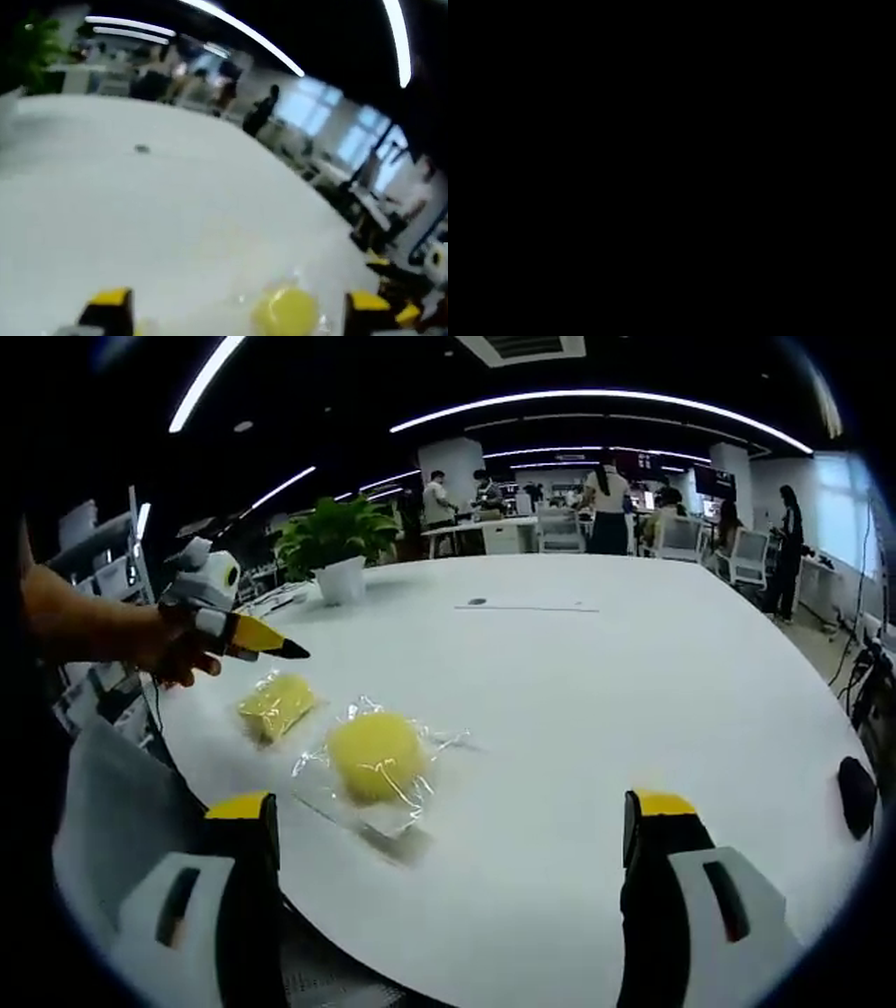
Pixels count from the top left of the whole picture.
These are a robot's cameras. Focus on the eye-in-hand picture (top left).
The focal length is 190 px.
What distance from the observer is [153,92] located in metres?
2.49

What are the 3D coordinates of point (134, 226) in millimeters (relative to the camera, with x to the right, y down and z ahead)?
(-124, 75, 230)

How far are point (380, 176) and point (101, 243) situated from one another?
4218mm

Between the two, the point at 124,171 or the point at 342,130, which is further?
the point at 342,130

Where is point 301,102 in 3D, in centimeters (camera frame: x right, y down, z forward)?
(191.0, -175.8, 435.2)

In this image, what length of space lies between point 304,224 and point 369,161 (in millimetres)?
572

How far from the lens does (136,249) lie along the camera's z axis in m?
0.20

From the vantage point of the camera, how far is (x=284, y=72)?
4.74 m

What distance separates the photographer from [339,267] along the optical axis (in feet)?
1.11

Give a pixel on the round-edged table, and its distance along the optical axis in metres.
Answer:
(121,230), 0.214 metres

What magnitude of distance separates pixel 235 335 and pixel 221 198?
0.27m

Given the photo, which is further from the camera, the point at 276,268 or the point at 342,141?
the point at 342,141

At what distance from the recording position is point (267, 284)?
230mm

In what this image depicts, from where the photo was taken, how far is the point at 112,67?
83.11 inches

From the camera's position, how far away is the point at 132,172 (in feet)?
1.09

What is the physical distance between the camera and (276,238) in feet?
1.13

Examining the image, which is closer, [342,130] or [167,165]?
[167,165]

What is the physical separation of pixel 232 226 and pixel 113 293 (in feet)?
0.84
